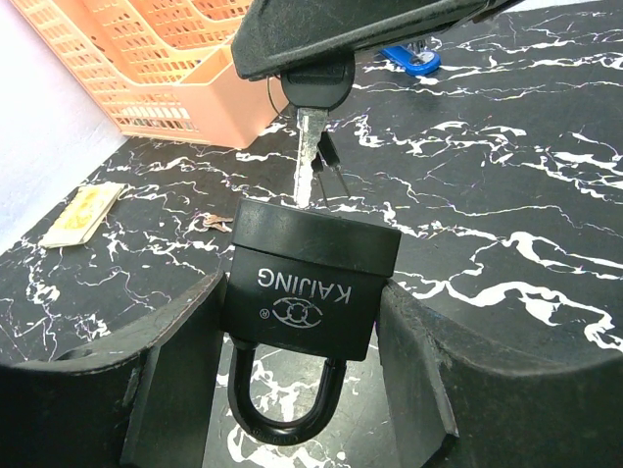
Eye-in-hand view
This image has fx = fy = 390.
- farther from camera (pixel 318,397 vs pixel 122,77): Pixel 122,77
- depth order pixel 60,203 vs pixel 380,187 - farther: Pixel 60,203
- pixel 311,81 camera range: 14 cm
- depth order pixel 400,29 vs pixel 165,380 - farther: Pixel 400,29
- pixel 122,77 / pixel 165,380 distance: 53 cm
